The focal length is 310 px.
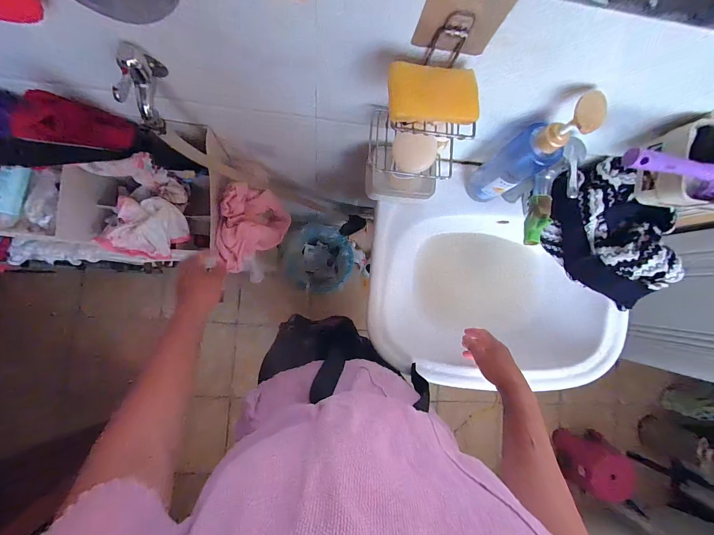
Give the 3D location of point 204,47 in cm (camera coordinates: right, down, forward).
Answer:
(-21.4, -30.8, 43.3)

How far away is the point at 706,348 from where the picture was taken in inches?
38.18

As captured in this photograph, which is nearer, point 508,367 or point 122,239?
point 508,367

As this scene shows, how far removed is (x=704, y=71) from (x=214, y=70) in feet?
2.36

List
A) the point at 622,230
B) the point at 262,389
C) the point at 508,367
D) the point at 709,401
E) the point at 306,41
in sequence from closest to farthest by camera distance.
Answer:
the point at 306,41 → the point at 262,389 → the point at 508,367 → the point at 622,230 → the point at 709,401

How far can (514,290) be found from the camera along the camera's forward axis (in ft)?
2.42

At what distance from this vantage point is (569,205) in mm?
609

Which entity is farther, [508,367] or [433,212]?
[433,212]

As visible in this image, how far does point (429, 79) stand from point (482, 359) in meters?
0.44

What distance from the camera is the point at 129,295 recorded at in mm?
1444

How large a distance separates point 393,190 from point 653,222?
55.3cm

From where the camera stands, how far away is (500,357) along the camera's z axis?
528 mm

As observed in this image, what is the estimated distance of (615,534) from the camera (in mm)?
1322

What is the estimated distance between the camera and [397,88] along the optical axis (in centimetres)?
33.0

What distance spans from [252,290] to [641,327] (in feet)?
5.18

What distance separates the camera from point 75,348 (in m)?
1.40

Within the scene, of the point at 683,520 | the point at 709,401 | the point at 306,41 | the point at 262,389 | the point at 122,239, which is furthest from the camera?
the point at 709,401

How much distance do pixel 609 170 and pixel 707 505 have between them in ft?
5.96

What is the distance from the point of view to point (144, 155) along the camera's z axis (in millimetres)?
520

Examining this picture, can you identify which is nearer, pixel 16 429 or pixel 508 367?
pixel 508 367

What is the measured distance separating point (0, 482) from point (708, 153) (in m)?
2.39

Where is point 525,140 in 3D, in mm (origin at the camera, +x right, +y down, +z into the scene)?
(256, -193, 470)

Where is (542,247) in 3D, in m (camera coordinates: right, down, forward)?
(0.409, -0.045, 0.681)
